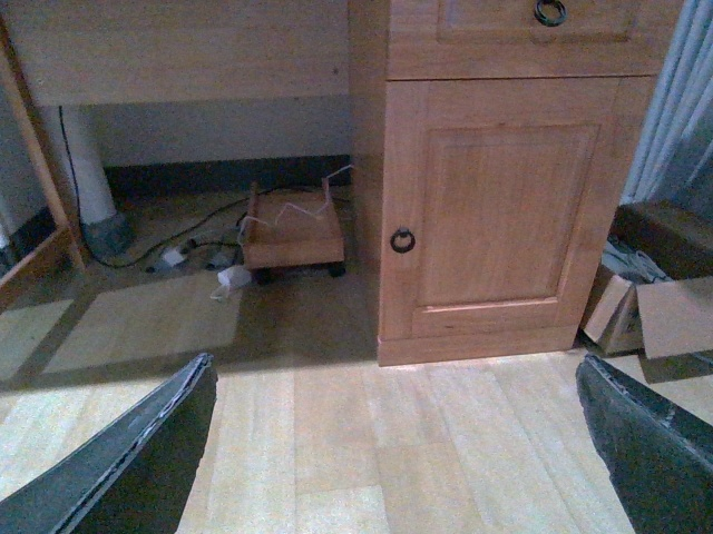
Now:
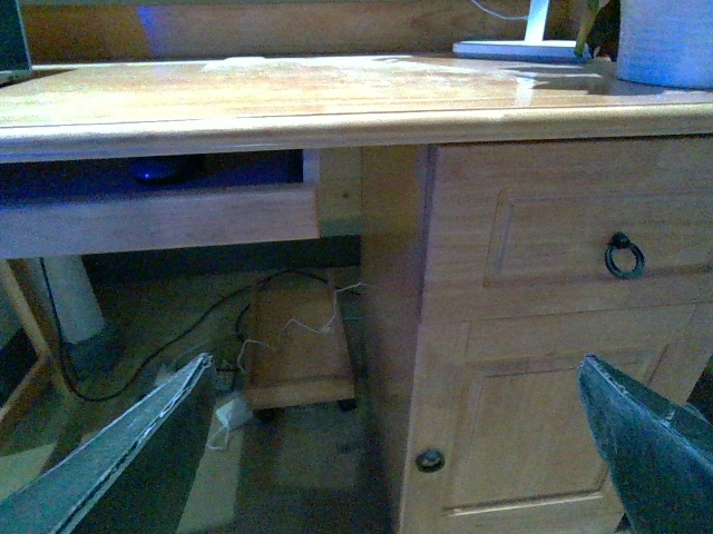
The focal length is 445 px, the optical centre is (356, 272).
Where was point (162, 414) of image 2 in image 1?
on the gripper
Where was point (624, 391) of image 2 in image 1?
on the gripper
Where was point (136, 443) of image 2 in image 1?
on the gripper
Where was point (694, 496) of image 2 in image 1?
on the gripper
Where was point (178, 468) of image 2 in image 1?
on the gripper
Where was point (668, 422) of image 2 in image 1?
on the gripper
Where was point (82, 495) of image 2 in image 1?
on the gripper
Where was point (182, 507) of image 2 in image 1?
on the gripper
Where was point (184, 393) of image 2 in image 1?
on the gripper
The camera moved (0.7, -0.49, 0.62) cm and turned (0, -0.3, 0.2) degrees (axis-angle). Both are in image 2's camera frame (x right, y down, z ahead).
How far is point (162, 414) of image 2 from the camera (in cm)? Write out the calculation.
Same point in image 1: it moves with the camera, so can't triangulate
Depth by eye ~ 7.7 cm
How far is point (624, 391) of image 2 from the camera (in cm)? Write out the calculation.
Same point in image 1: it moves with the camera, so can't triangulate
Depth by eye ~ 8.6 cm
